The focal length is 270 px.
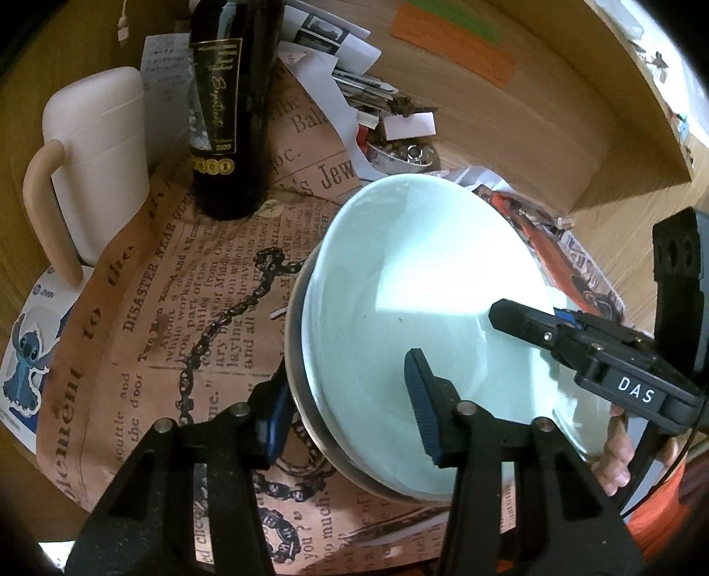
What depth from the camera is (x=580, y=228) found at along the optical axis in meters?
0.448

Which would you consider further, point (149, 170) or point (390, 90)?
point (390, 90)

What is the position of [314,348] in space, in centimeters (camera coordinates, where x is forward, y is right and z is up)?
(8.2, -1.2, -1.9)

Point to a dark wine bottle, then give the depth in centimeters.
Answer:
(226,111), 15.1 centimeters

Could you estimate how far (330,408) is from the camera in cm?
7.7

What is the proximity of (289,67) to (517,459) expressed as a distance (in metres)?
0.288

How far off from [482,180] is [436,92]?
189 mm

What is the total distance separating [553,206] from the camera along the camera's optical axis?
18.89 inches

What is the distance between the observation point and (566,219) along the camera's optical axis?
477mm

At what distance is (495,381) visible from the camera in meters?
0.140

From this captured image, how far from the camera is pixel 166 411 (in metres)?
0.112

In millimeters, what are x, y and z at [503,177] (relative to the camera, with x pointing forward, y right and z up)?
(441, 289, 213)

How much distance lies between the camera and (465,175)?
15.62 inches

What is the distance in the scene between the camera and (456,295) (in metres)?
0.157

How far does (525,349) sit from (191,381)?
195 millimetres

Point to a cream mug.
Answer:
[98,151]

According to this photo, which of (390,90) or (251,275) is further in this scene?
(390,90)

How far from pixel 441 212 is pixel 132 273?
223 millimetres

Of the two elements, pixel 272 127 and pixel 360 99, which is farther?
pixel 360 99
